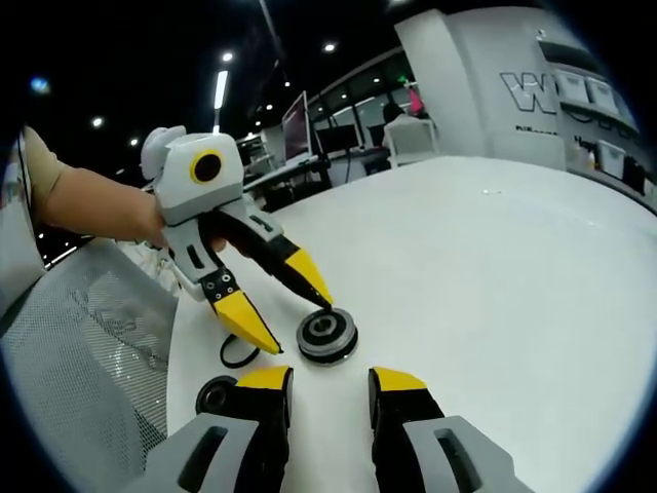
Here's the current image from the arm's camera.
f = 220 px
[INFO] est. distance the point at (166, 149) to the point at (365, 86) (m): 3.91
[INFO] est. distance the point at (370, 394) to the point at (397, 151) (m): 1.90
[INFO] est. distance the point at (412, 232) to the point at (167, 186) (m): 0.28
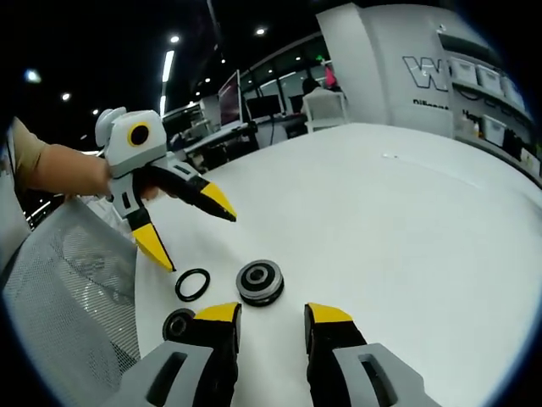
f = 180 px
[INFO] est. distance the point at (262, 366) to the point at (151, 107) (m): 4.85
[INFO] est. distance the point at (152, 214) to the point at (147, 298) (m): 0.30
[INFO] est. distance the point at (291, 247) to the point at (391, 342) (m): 0.15
